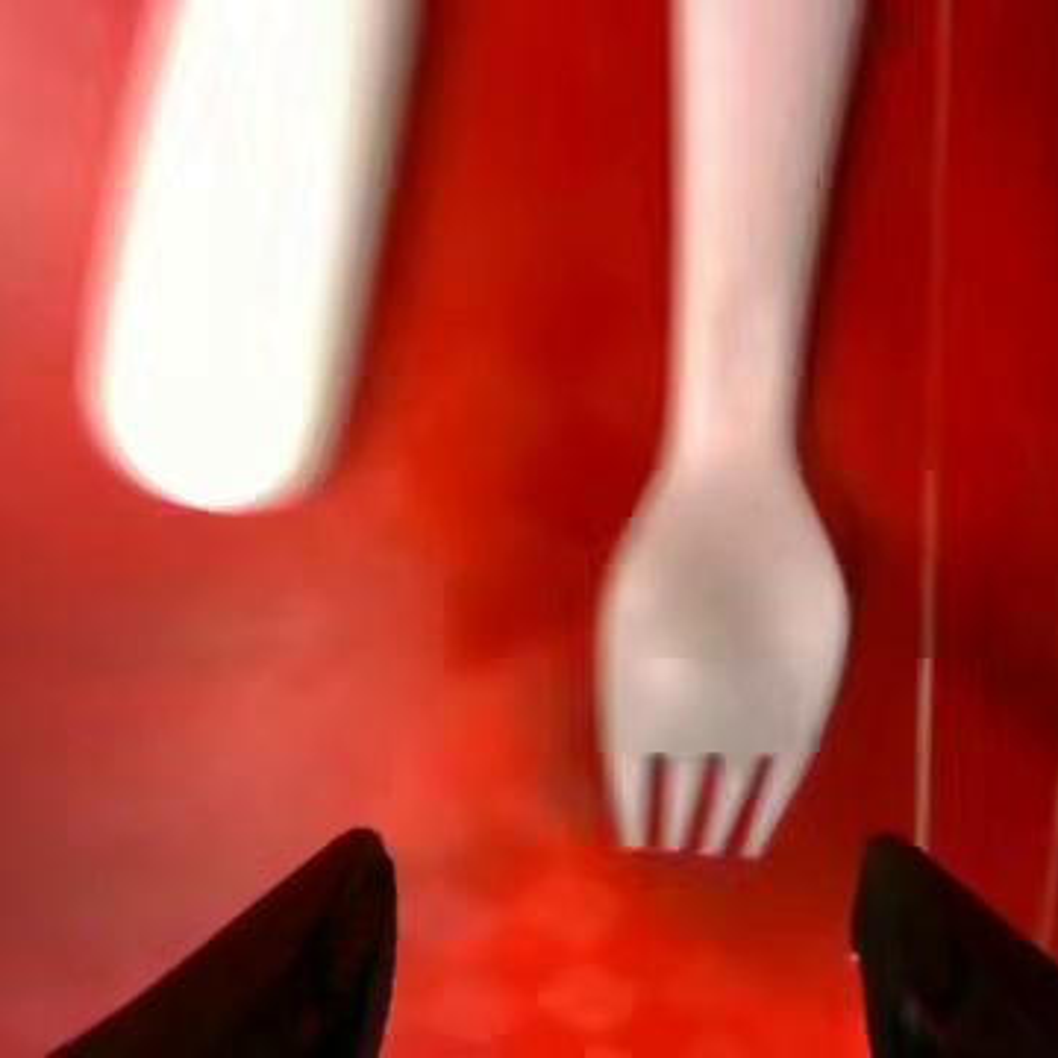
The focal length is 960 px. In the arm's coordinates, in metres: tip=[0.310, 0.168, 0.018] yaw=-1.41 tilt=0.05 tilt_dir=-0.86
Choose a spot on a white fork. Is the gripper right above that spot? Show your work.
White fork: at (727, 592)
Going straight down, the gripper lands at: (615, 749)
Offset right in the picture ≈ 0.012 m
Offset up in the picture ≈ 0.022 m
Picture right, in the arm's axes = (cos(yaw), sin(yaw)) = (cos(-1.41), sin(-1.41)) = (0.160, -0.987)
Picture up, in the arm's axes = (-sin(yaw), cos(yaw)) = (0.987, 0.160)
Move = offset right × picture right + offset up × picture up = 0.012 × (0.160, -0.987) + 0.022 × (0.987, 0.160) = (0.024, -0.008) m
Target = tip + move = (0.310, 0.168) + (0.024, -0.008) = (0.334, 0.160) m
Length of the move = √(0.024² + (-0.008)²) = 0.025 m
Lined up (within 0.02 m)? 0.025 ≥ 0.02, so no
